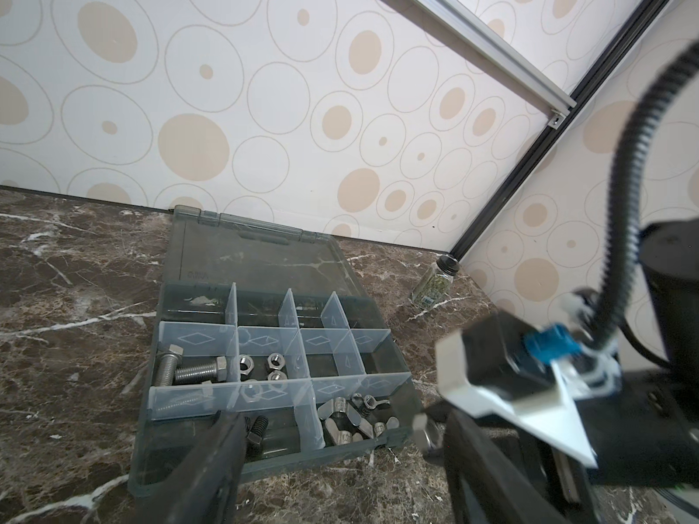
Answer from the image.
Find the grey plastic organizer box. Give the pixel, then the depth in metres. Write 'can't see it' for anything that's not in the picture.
(325, 454), 0.276m

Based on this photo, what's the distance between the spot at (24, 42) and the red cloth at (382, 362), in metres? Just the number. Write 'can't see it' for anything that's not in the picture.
can't see it

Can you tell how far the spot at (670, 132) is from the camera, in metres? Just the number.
0.586

